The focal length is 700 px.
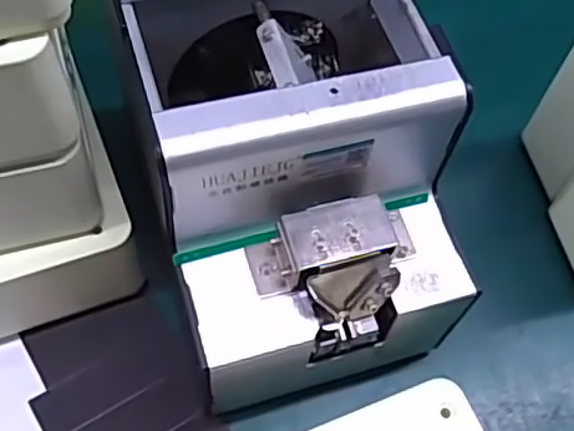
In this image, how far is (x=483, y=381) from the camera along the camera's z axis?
369mm

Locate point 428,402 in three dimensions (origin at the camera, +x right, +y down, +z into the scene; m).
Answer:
(0.063, 0.083, 0.306)

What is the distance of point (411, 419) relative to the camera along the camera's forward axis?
0.30 metres

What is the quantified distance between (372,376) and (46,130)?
0.684 ft

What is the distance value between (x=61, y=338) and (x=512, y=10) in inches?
15.20

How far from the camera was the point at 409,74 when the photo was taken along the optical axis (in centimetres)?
27.5

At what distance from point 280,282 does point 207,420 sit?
90 millimetres

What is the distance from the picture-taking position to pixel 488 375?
1.216 feet

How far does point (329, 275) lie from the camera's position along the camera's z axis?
0.29 m

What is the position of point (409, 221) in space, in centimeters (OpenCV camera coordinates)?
(5.6, 0.3, 31.9)

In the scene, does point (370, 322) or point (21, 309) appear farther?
point (21, 309)

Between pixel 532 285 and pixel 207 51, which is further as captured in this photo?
pixel 532 285

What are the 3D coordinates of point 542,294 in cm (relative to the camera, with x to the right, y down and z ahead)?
(14.6, 4.5, 39.5)

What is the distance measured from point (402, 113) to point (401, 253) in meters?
0.07

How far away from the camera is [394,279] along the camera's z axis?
29.6 cm

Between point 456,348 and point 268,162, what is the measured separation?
17.2 cm

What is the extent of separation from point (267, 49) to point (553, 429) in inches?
9.53

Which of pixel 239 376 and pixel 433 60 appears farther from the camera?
pixel 239 376

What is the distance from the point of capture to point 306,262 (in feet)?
0.92

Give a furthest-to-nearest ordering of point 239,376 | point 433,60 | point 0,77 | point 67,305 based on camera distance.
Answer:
point 67,305 → point 239,376 → point 433,60 → point 0,77

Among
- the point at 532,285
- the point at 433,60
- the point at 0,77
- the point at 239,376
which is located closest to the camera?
the point at 0,77

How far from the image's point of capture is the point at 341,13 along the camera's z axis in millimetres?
336

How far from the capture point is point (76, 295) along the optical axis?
1.178 feet
